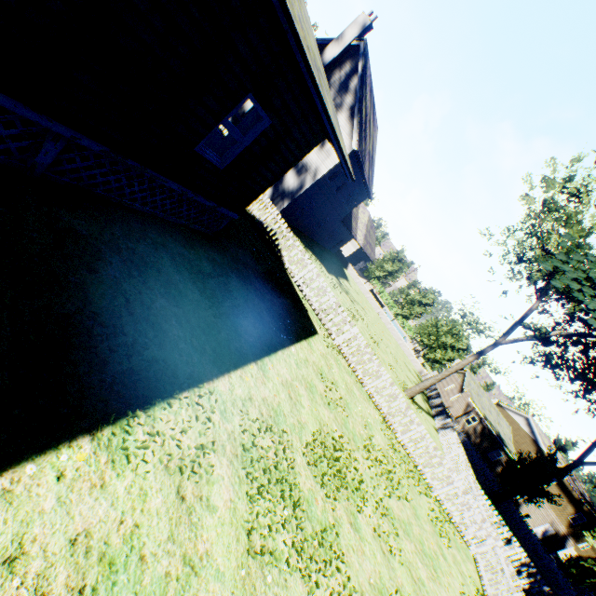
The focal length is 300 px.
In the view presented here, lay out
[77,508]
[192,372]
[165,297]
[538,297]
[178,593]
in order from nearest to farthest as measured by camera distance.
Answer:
[77,508] → [178,593] → [192,372] → [165,297] → [538,297]

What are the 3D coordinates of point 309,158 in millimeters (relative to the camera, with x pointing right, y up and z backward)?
(818, 9789, -20953)

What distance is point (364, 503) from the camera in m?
7.34

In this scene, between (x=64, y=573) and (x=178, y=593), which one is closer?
(x=64, y=573)

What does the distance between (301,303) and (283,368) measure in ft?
18.1

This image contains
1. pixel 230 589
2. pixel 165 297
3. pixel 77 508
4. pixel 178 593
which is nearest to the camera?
pixel 77 508

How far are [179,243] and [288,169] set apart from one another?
3826mm

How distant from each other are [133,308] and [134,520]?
301 centimetres

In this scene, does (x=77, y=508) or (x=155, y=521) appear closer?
(x=77, y=508)

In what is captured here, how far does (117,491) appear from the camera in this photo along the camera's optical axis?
3238 millimetres

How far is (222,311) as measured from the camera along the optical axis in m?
7.30

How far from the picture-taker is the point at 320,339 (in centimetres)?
1257

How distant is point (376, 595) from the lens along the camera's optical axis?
5.73m

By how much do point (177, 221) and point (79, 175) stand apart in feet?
9.00

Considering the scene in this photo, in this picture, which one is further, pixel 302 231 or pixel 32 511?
pixel 302 231

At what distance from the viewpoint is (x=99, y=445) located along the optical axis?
335 cm

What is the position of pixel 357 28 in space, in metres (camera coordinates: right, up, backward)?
(3.83, 17.47, -19.31)

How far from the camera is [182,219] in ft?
26.7

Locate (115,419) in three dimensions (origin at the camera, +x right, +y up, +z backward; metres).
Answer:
(-2.25, -1.49, -3.66)

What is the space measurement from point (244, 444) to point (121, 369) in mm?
2389

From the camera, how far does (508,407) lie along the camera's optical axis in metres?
52.1

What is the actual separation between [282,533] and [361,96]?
22969mm

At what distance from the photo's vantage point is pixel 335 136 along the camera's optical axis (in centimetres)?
636
